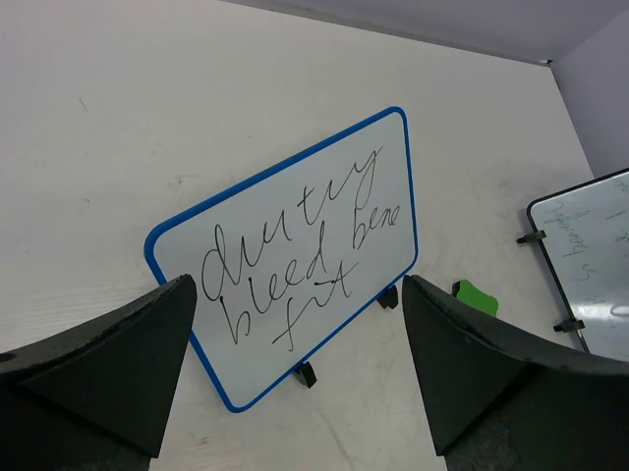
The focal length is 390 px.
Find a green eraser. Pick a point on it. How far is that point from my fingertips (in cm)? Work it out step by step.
Where the fingertips would meet: pixel (299, 284), depth: about 14.9 cm
Green eraser: pixel (464, 289), depth: about 53.8 cm
Forward = object depth - fingertip depth = 53.8 - 14.9 = 38.9 cm
Right of the fingertips: about 21.7 cm
Down from the fingertips: about 5.3 cm
Total distance = sqrt(forward^2 + right^2 + down^2) = sqrt(38.9^2 + 21.7^2 + 5.3^2) = 44.9 cm
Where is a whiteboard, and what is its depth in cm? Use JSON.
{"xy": [289, 252], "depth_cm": 35.3}
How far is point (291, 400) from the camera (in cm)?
41.2
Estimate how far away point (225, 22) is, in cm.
53.5
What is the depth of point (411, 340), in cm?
13.7
